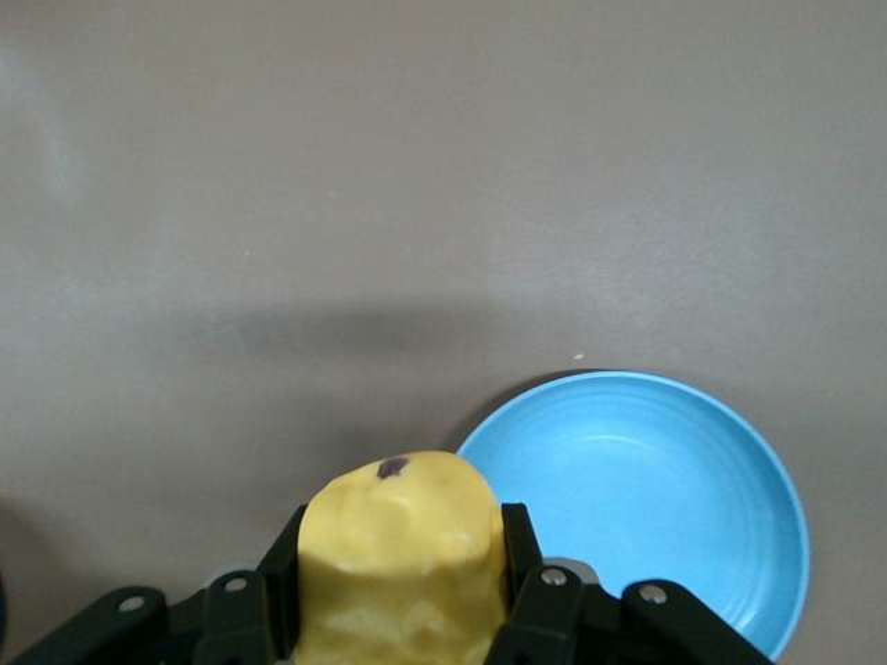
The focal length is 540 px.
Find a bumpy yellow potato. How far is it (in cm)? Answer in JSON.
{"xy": [402, 541], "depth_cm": 12.4}
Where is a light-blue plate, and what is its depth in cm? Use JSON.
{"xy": [645, 481], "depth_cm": 30.1}
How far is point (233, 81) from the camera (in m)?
0.33
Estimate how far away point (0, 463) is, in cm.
35.6
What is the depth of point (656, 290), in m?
0.30
